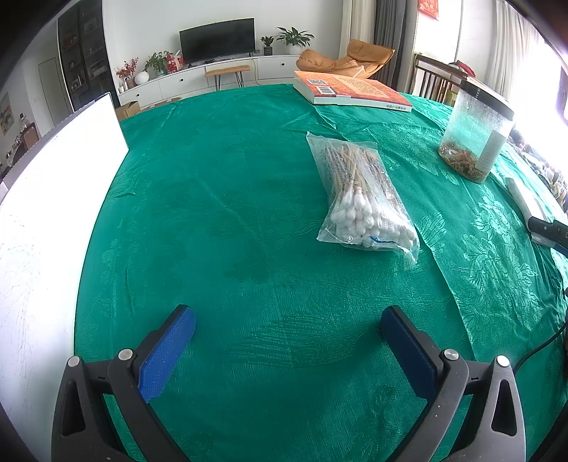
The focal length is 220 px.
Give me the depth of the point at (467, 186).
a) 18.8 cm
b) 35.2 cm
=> a)
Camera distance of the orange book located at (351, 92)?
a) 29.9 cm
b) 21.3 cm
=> a)
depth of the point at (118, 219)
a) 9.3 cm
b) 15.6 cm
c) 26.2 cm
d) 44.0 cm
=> b)
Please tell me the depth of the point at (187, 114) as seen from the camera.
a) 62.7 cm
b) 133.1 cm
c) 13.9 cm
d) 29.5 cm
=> d)
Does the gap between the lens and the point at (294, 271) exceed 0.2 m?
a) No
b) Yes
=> a)
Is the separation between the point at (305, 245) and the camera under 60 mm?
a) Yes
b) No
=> b)
